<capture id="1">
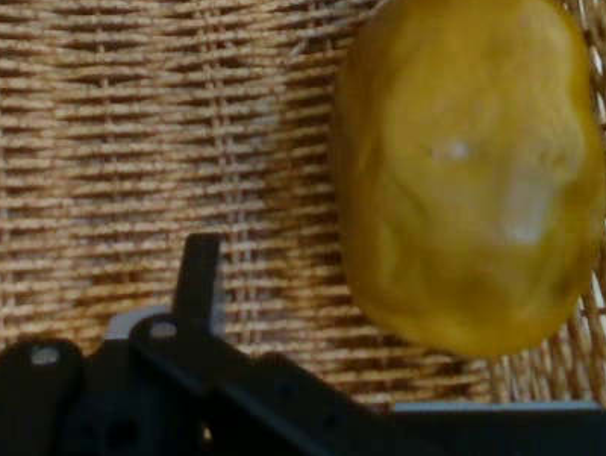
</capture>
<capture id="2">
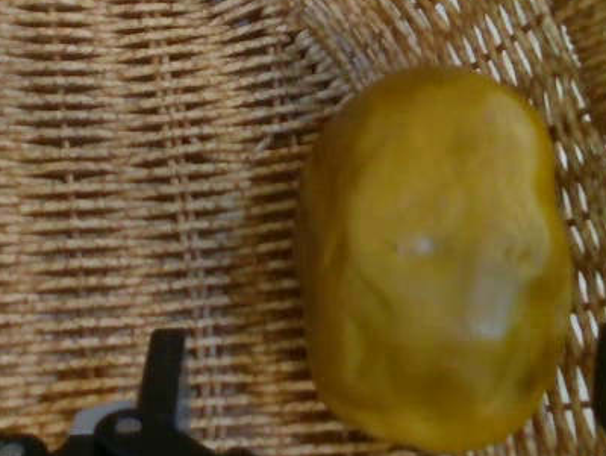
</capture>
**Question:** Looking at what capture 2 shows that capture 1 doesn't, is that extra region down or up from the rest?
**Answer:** Up

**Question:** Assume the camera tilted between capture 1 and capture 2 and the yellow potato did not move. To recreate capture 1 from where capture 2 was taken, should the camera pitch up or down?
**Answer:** Down

